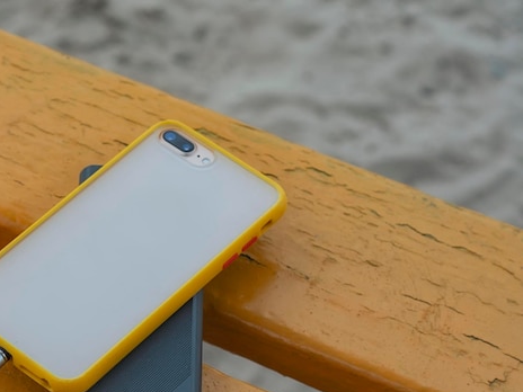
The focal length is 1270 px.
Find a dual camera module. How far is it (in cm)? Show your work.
Position in the image: (188, 149)
Endpoints: (161, 132), (211, 163)
Size in pixels = √((211 - 161)² + (163 - 132)²) = 59 px
Physical size ≈ 2.9 cm
Distance = focal length × physical size / size in pixels = 1270 × 2.9 / 59 = 62.4 cm
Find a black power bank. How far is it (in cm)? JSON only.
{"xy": [153, 373], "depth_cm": 56.1}
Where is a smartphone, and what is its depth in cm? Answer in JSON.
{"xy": [117, 256], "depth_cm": 59.3}
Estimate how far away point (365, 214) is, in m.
0.657
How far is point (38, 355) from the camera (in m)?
0.559
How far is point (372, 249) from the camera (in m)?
0.643
